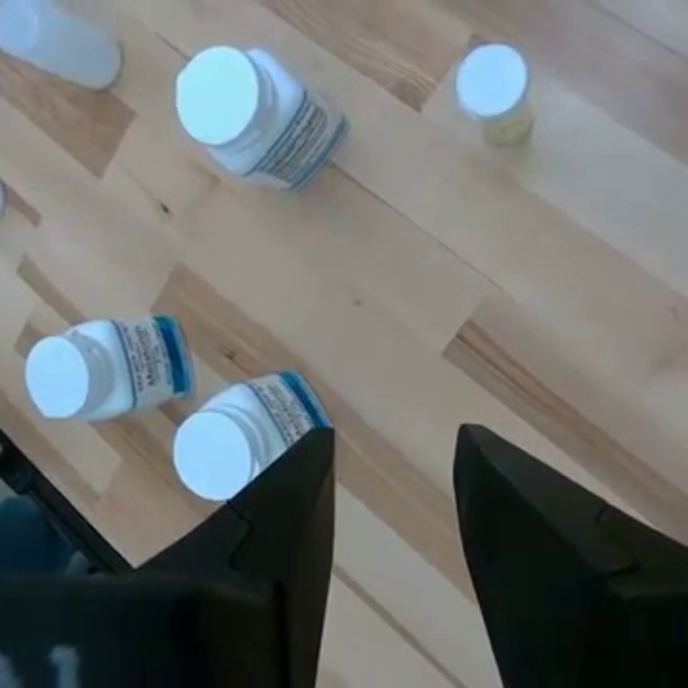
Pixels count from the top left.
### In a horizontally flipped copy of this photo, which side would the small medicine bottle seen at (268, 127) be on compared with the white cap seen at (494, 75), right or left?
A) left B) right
B)

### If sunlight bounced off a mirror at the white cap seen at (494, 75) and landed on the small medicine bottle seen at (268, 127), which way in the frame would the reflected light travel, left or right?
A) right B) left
B)

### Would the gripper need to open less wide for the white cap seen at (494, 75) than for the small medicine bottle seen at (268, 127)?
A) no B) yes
B)

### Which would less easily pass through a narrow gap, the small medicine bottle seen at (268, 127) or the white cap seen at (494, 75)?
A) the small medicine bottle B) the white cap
A)

